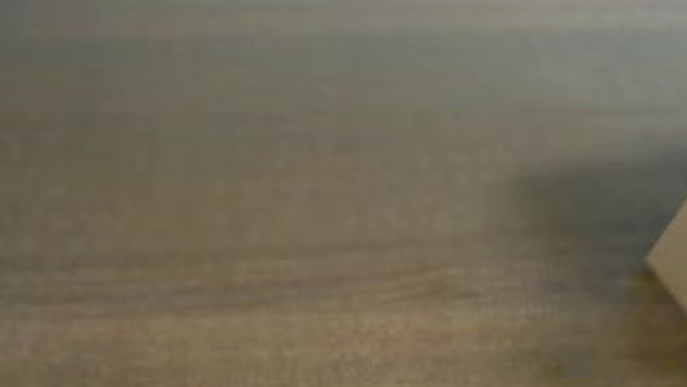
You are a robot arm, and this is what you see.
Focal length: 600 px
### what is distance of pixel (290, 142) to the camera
Approximately 0.409 m.

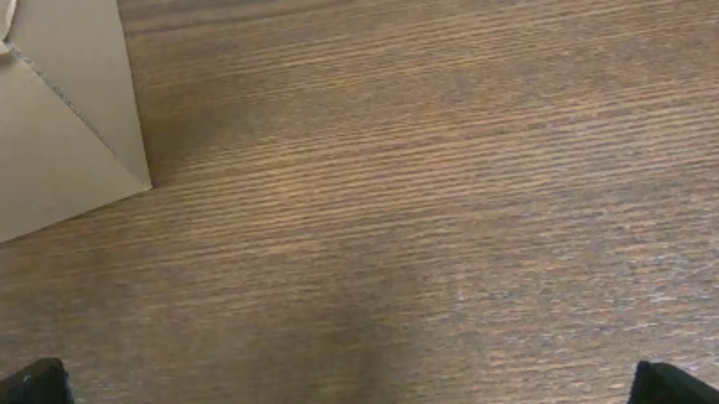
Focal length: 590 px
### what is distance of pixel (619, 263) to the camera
Approximately 0.182 m.

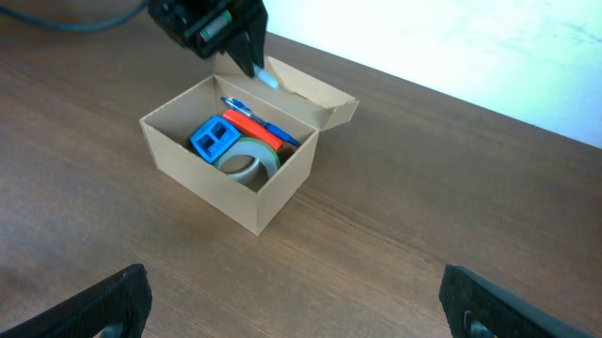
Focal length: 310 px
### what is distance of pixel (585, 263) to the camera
Approximately 0.447 m.

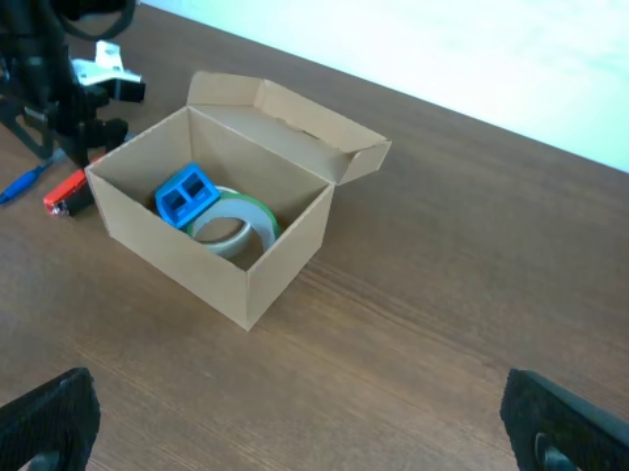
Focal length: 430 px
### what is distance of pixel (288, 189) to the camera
Approximately 0.455 m.

